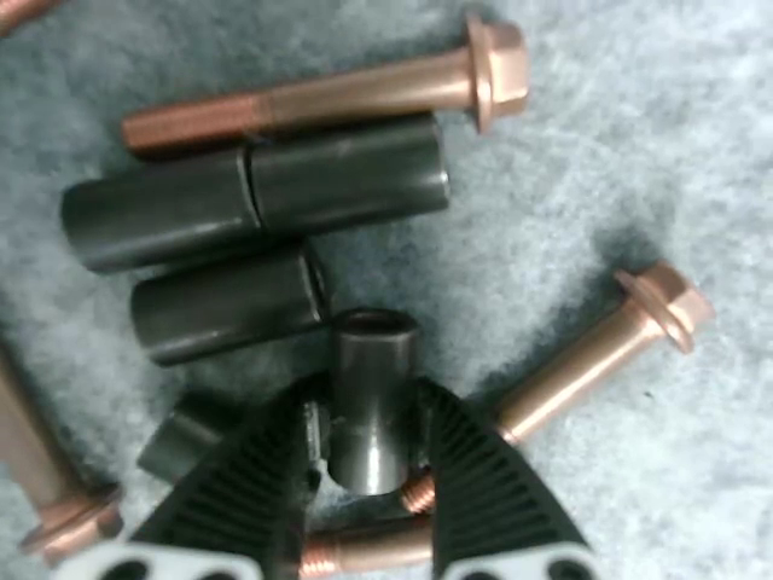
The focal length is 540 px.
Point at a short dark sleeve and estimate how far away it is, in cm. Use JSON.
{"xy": [372, 387], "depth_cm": 9.9}
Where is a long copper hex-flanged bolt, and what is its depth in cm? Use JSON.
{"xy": [327, 98], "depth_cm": 9.4}
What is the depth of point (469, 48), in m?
0.091
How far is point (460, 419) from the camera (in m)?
0.102
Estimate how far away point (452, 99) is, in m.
0.093
